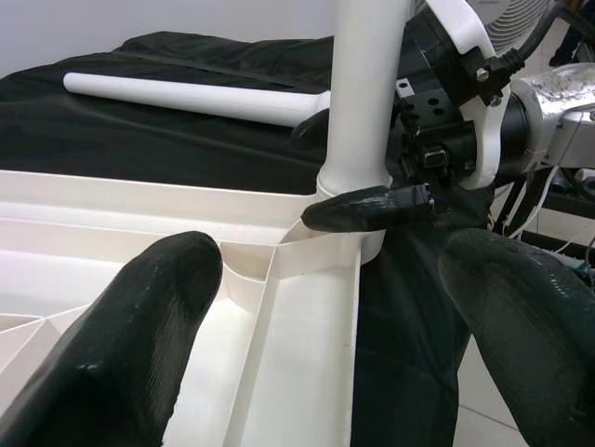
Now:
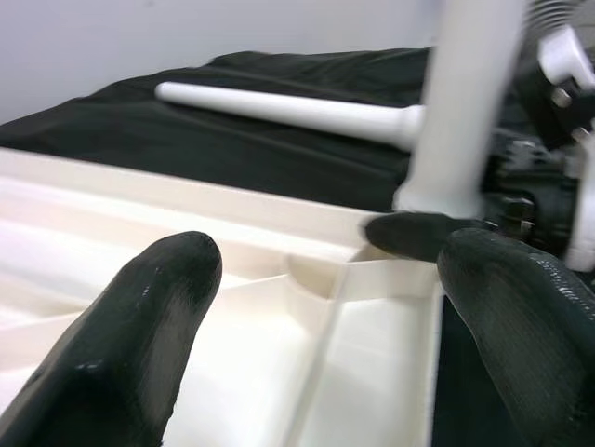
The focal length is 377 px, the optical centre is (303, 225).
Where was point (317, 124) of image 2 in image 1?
[236, 113]
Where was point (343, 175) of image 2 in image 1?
[264, 164]
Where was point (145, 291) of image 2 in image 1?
on the gripper
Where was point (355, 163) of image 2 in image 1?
[276, 151]
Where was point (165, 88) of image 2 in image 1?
[70, 79]
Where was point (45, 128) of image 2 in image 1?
out of view
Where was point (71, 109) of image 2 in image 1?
out of view
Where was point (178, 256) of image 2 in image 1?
on the gripper
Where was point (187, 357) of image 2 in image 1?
on the gripper
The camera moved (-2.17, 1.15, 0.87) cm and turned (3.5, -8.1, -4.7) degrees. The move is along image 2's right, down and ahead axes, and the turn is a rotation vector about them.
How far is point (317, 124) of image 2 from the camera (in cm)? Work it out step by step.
Same point in image 1: (236, 113)
Lens distortion: small
Without the rotation = (236, 113) rotated by (-3.5, 8.1, 4.7) degrees = (299, 136)
Shift in x = 299 - 317 = -18 px
Pixels from centre = 299 - 303 = -4 px
Depth = (focal length * move right - pixels from centre * move ahead) / shift = (377 * (-2.17) - (-4) * 0.87) / (-18) = (-818.09 - (-3.48)) / (-18) = -814.61 / (-18) = 45.3 cm
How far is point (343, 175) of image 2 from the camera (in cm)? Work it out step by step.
Same point in image 1: (264, 164)
Lens distortion: small
Without the rotation = (264, 164) rotated by (-3.5, 8.1, 4.7) degrees = (322, 187)
Shift in x = 322 - 343 = -21 px
Pixels from centre = 322 - 303 = 19 px
Depth = (focal length * move right - pixels from centre * move ahead) / shift = (377 * (-2.17) - 19 * 0.87) / (-21) = (-818.09 - 16.53) / (-21) = -834.62 / (-21) = 39.7 cm
